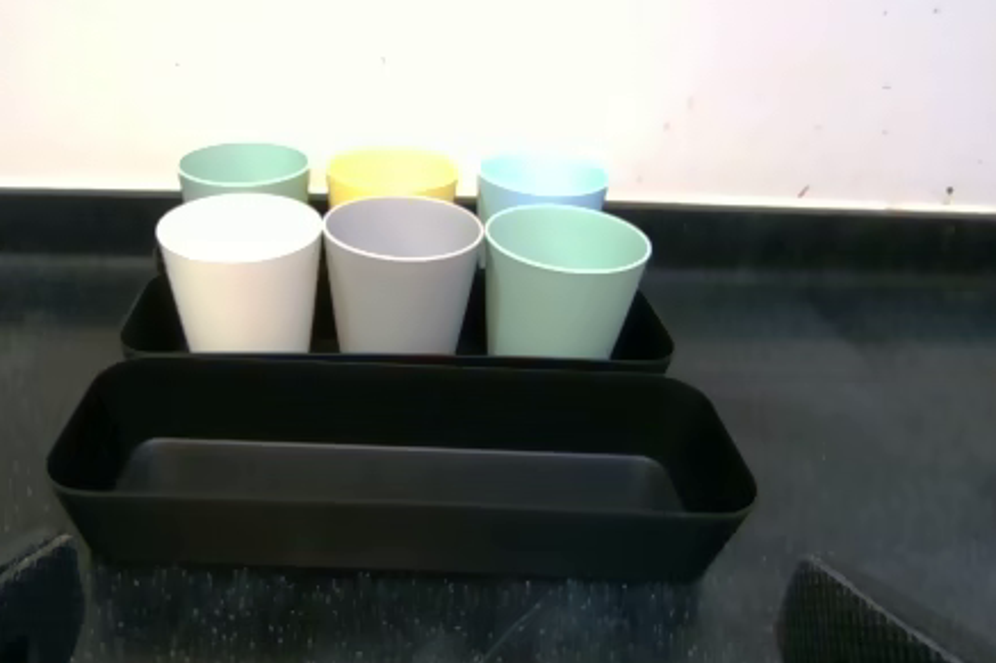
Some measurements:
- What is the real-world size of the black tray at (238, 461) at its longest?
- 0.271 meters
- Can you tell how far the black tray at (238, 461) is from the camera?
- 0.338 meters
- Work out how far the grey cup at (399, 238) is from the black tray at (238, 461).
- 0.137 meters
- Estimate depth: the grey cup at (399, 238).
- 0.376 meters
